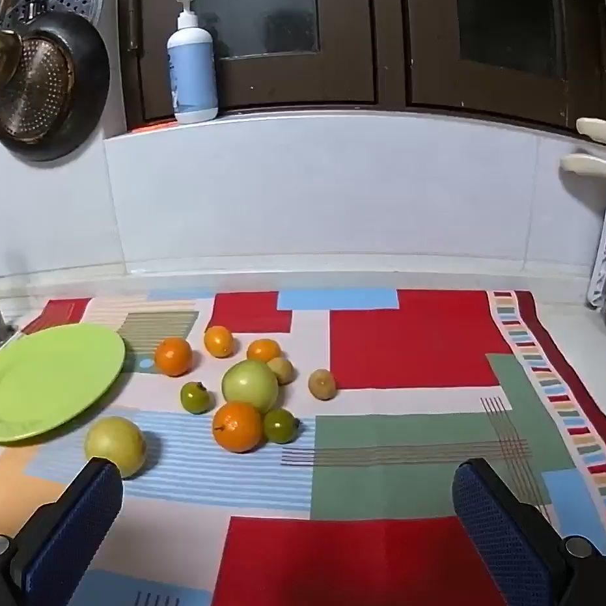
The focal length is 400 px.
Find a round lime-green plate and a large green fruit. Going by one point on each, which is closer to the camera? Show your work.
Round lime-green plate: pixel (48, 375), depth ≈ 41.3 cm
Large green fruit: pixel (247, 381), depth ≈ 33.5 cm
Comparison: 33.5 < 41.3
Closer: large green fruit
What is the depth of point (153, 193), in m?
0.50
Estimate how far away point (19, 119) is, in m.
0.40
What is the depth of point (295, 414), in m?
0.36
